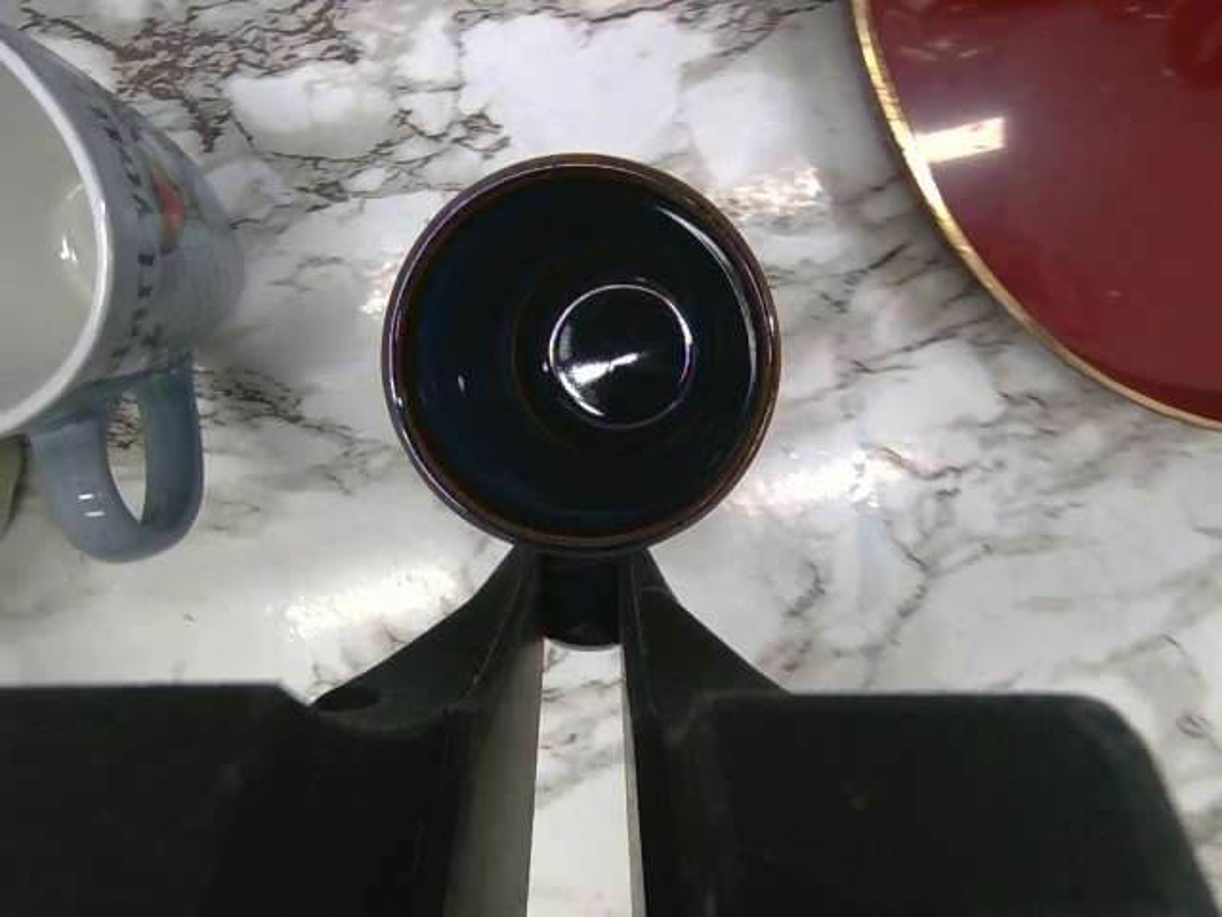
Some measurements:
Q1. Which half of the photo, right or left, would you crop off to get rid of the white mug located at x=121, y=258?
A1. left

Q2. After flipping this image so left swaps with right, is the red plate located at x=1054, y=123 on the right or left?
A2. left

